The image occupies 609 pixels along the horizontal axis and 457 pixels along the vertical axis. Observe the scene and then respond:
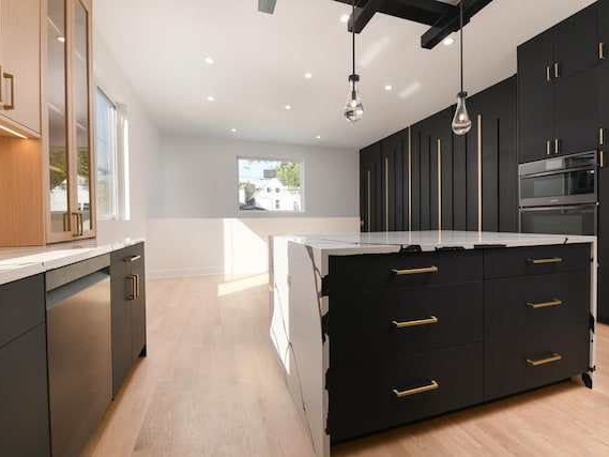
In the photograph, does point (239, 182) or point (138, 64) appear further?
point (239, 182)

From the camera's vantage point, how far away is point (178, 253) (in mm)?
5250

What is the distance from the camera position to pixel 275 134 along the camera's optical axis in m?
6.03

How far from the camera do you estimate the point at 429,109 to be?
4.75m

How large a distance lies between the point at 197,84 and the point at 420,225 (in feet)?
13.4

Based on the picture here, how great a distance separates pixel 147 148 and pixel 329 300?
4.69 meters

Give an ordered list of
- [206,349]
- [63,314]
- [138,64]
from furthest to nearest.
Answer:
[138,64], [206,349], [63,314]

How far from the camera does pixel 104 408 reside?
53.2 inches

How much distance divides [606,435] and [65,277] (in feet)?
6.94

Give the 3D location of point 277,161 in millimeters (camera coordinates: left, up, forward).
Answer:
(578, 1480, 6906)

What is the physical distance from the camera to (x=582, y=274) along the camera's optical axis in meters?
1.55

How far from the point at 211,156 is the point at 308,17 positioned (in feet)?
14.0

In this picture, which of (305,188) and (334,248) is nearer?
(334,248)

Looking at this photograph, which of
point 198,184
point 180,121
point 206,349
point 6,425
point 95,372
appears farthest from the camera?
point 198,184

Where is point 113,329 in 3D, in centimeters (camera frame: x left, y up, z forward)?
(90, -48, 151)

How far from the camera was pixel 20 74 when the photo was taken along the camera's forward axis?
1.28m

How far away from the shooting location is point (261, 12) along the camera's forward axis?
249 cm

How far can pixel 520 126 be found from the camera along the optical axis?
316cm

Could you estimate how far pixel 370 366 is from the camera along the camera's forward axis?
3.82 ft

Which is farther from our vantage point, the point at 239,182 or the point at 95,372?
the point at 239,182

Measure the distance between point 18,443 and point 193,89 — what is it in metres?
3.97

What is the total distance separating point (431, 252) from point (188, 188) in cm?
585

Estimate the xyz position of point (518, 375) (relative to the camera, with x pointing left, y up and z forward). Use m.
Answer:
(-0.99, -0.68, 1.43)
